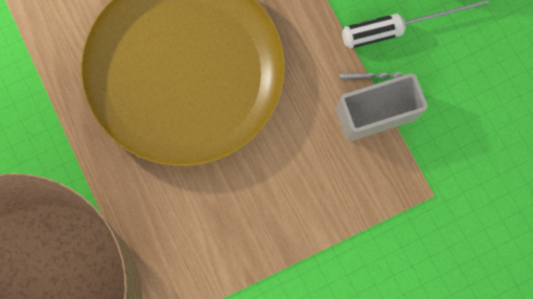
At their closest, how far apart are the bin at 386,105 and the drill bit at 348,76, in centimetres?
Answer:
0.7 centimeters
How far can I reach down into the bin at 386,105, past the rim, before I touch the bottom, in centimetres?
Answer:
3.0 centimeters
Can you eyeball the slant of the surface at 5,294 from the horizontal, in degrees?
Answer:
0°
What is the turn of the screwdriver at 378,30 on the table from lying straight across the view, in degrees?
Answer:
16°
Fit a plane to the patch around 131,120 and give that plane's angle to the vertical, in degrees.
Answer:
89°
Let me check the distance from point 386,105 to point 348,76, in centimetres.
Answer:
4.0 centimeters
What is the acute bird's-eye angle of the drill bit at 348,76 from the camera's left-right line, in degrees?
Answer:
2°
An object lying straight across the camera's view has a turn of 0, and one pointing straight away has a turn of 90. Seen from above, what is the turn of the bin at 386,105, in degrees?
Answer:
19°
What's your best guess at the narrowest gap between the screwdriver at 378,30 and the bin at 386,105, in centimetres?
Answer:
4.0 centimeters
